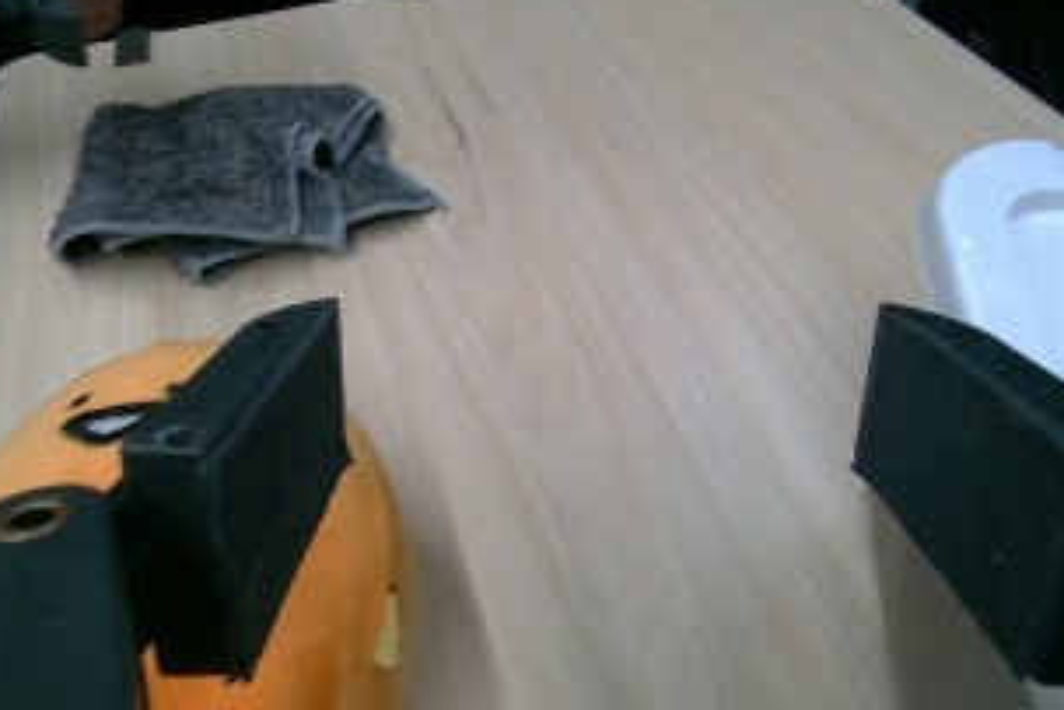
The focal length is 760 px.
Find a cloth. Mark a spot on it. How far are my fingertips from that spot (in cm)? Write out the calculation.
Where the fingertips would meet: pixel (588, 335), depth ≈ 11.2 cm
Cloth: pixel (225, 176), depth ≈ 36.3 cm
Ahead = object depth - fingertip depth = 36.3 - 11.2 = 25.1 cm
Right of the fingertips ≈ -15.4 cm
Down from the fingertips ≈ -6.1 cm
Straight-line distance = sqrt(ahead^2 + right^2 + down^2) = sqrt(25.1^2 + (-15.4)^2 + (-6.1)^2) = 30.1 cm
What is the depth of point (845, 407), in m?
0.308
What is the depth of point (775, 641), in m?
0.248
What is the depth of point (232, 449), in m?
0.067
